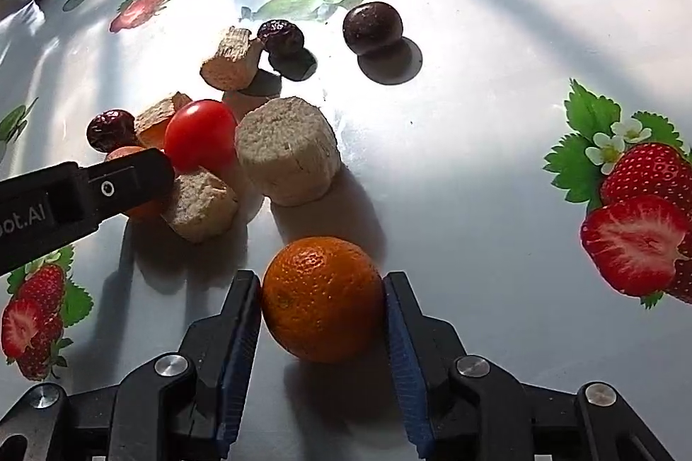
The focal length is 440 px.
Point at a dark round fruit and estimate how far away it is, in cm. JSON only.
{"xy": [371, 27], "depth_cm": 17.6}
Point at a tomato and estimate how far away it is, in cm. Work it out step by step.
Pixel: (202, 130)
Opposite edges: (199, 100), (199, 166)
Size in the image = 166 − 100 = 66 px
True size ≈ 2.7 cm
Distance = focal length × true size ÷ size in the image = 440 × 2.7 ÷ 66 = 18.0 cm
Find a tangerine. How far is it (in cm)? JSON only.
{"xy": [320, 295], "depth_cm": 10.4}
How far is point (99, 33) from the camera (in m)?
0.325
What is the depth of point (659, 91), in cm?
12.8
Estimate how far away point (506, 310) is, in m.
0.112
